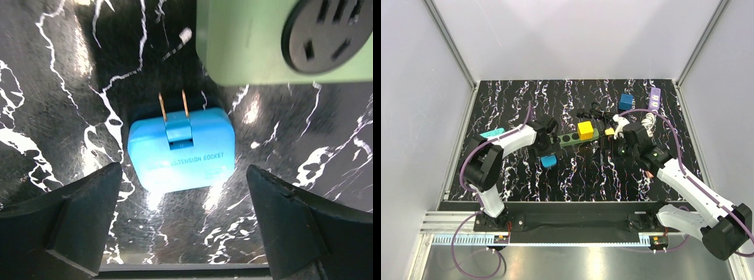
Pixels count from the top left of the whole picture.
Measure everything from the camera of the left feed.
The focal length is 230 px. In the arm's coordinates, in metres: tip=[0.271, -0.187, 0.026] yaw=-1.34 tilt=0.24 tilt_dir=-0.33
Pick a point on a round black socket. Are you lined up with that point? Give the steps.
Round black socket: at (326, 29)
Going straight down, the gripper lands at: (184, 171)
Error right in the picture ≈ 0.053 m
Error up in the picture ≈ 0.088 m
Picture right, in the arm's axes = (cos(yaw), sin(yaw)) = (cos(-1.34), sin(-1.34)) = (0.229, -0.973)
Picture up, in the arm's axes = (-sin(yaw), cos(yaw)) = (0.973, 0.229)
Move = error right × picture right + error up × picture up = 0.053 × (0.229, -0.973) + 0.088 × (0.973, 0.229) = (0.098, -0.031) m
New position = tip + move = (0.271, -0.187) + (0.098, -0.031) = (0.369, -0.218) m
Length of the move = √(0.098² + (-0.031)²) = 0.103 m
Lined up (within 0.02 m)? 0.103 ≥ 0.02, so no
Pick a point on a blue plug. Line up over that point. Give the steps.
Blue plug: at (180, 149)
Going straight down, the gripper lands at: (184, 171)
Error right in the picture ≈ -0.003 m
Error up in the picture ≈ 0.019 m
Picture right, in the arm's axes = (cos(yaw), sin(yaw)) = (cos(-1.34), sin(-1.34)) = (0.229, -0.973)
Picture up, in the arm's axes = (-sin(yaw), cos(yaw)) = (0.973, 0.229)
Move = error right × picture right + error up × picture up = -0.003 × (0.229, -0.973) + 0.019 × (0.973, 0.229) = (0.018, 0.007) m
New position = tip + move = (0.271, -0.187) + (0.018, 0.007) = (0.289, -0.180) m
Length of the move = √(0.018² + 0.007²) = 0.019 m
Lined up to begin with (within 0.02 m)? 0.019 < 0.02, so yes
